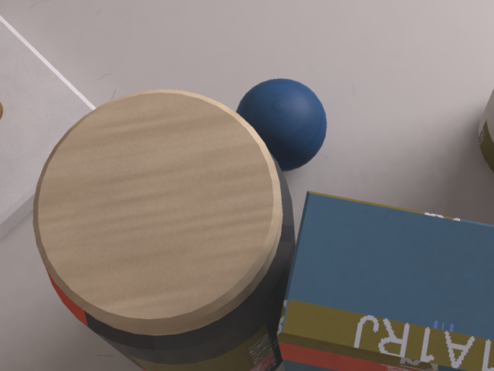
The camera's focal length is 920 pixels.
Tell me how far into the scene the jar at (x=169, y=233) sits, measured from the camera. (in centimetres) 24.7
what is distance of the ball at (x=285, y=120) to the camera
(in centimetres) 37.3
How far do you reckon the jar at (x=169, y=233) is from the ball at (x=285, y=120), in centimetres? 13.7
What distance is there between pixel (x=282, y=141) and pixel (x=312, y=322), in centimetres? 17.4
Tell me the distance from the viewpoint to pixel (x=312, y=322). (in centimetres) 20.8
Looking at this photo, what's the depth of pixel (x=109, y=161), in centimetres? 25.5
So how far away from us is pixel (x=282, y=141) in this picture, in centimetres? 37.4
